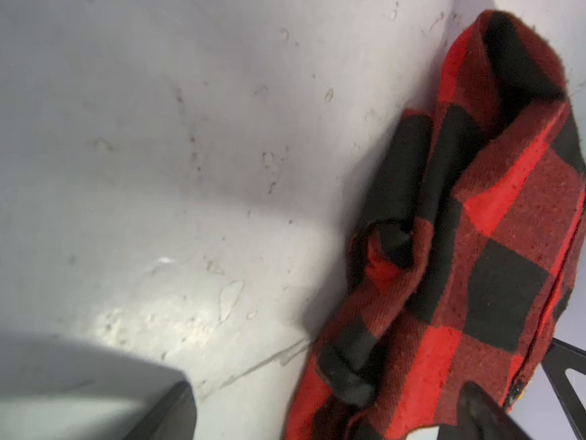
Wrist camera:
| farther one between the surface at x=169, y=0 and the surface at x=564, y=27 | The surface at x=564, y=27. |
| depth of the surface at x=184, y=154 | 3.0 in. |
| sensor-to-surface at x=439, y=362 distance | 5.1 in. |
| distance camera to the surface at x=317, y=411 | 5.3 in. |
| the surface at x=574, y=224 z-depth | 5.6 in. |
| distance from the surface at x=574, y=224 to the surface at x=439, y=362 | 3.5 in. |
